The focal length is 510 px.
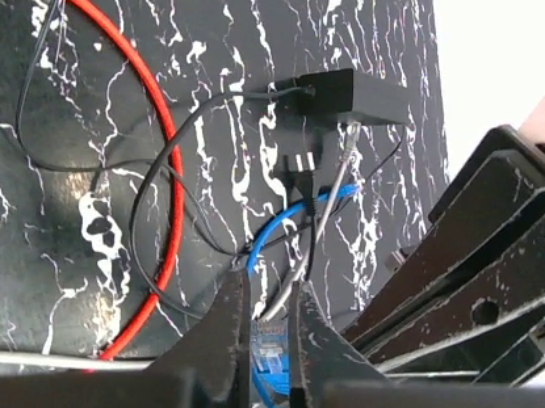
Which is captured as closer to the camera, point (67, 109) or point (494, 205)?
point (494, 205)

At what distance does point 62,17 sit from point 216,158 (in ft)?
0.461

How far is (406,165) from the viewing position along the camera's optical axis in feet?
2.102

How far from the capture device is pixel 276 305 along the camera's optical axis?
435mm

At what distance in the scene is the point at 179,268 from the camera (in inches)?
14.24

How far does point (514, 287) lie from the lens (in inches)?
6.34

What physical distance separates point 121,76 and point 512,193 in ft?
0.823

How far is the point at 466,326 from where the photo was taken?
166 mm

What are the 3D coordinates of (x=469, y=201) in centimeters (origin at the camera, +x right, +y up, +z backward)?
(6.8, 0.1, -17.6)

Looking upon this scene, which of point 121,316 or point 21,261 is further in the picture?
point 121,316

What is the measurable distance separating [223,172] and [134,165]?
0.265 ft

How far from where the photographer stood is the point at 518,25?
0.696 m

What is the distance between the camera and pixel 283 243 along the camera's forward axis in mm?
451

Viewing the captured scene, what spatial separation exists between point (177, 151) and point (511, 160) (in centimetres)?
24.0

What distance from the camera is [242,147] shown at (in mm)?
413

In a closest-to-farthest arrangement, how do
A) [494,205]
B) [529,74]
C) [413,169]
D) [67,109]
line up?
1. [494,205]
2. [67,109]
3. [413,169]
4. [529,74]

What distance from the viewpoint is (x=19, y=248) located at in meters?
0.277

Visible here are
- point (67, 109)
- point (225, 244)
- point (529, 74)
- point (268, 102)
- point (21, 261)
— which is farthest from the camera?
point (529, 74)

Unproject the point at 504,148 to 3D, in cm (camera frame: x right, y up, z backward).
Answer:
(8.1, 1.9, -17.8)

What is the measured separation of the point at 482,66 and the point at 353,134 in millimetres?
316

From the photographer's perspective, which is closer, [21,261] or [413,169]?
[21,261]

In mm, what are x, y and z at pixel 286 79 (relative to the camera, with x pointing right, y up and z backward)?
(13, 110, -458)

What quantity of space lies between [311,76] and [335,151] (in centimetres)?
8.9
